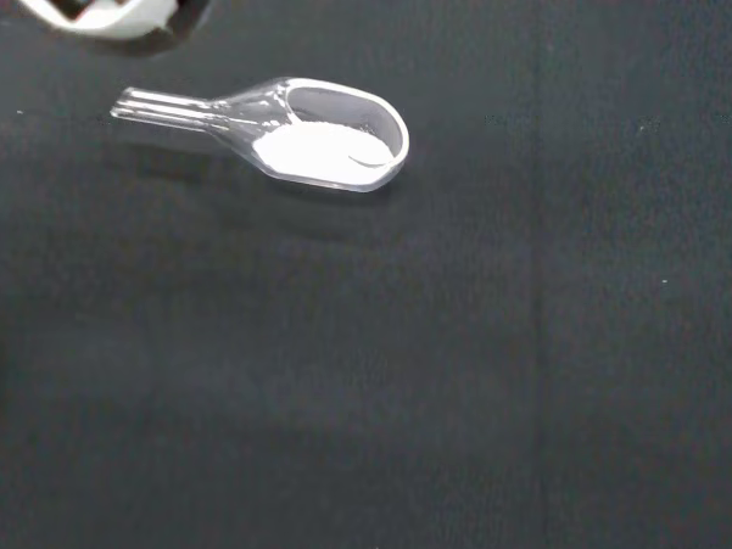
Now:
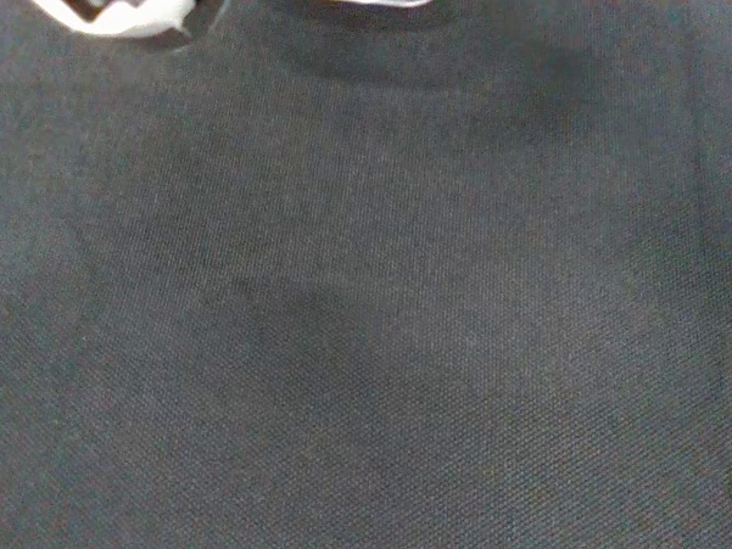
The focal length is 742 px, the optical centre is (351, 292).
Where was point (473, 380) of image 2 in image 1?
[394, 435]
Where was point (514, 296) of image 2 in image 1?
[423, 382]
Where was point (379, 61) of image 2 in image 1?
[343, 222]
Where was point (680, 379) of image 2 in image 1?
[522, 437]
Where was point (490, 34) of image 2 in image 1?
[416, 207]
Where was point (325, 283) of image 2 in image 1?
[304, 370]
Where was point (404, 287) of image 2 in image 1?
[354, 374]
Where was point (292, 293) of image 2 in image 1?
[282, 376]
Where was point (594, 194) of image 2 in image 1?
[477, 317]
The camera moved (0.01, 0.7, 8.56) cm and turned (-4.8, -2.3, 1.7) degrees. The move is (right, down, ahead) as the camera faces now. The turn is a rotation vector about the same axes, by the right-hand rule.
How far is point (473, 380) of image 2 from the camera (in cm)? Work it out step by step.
Same point in image 1: (394, 435)
Lens distortion: small
Without the rotation = (394, 435) rotated by (4.8, 2.3, -1.7) degrees = (427, 370)
Shift in x = 427 - 473 = -46 px
Pixels from centre = 427 - 351 = 76 px
Depth = (focal length * move right - pixels from centre * move ahead) / shift = (742 * 0.01 - 76 * 8.56) / (-46) = (7.42 - 650.56) / (-46) = -643.14 / (-46) = 14.0 cm
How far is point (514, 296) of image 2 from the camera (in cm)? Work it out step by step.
Same point in image 1: (423, 382)
Lens distortion: small
Without the rotation = (423, 382) rotated by (4.8, 2.3, -1.7) degrees = (454, 317)
Shift in x = 454 - 514 = -60 px
Pixels from centre = 454 - 351 = 103 px
Depth = (focal length * move right - pixels from centre * move ahead) / shift = (742 * 0.01 - 103 * 8.56) / (-60) = (7.42 - 881.68) / (-60) = -874.26 / (-60) = 14.6 cm
